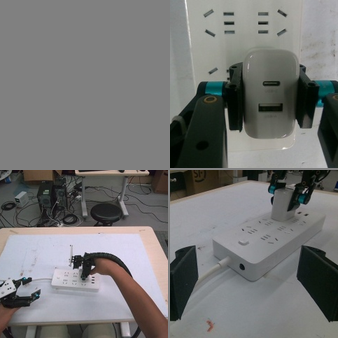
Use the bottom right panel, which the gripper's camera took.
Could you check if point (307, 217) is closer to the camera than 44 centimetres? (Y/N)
Y.

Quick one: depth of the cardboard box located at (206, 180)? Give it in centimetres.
241.6 centimetres.

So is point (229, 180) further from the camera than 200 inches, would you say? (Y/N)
N.

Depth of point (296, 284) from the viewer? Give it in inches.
7.8 inches.

